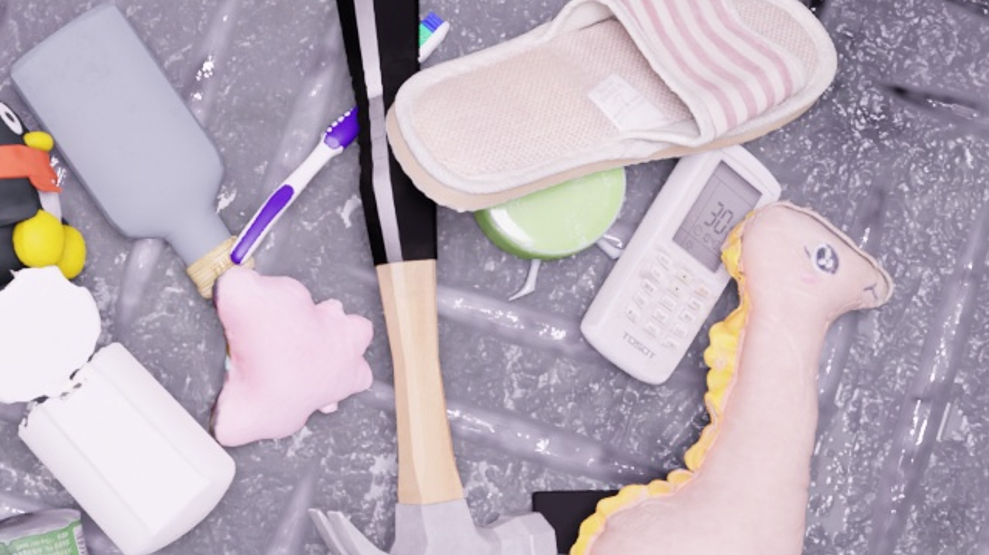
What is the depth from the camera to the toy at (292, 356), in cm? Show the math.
Edges: (245, 266), (245, 444)
Physical span parallel to the image plane ≈ 9.7 cm
Apparent span = 444 − 266 = 178 px
Focal length ≈ 1420 px
Depth = focal length × physical span ÷ apparent span = 1420 × 9.7 ÷ 178 = 77.4 cm
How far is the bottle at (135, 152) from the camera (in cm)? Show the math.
Edges: (55, 31), (223, 273)
Physical span parallel to the image plane ≈ 16.0 cm
Apparent span = √((223 − 55)² + (273 − 31)²) = 295 px
Depth = focal length × physical span ÷ apparent span = 1420 × 16.0 ÷ 295 = 77.0 cm
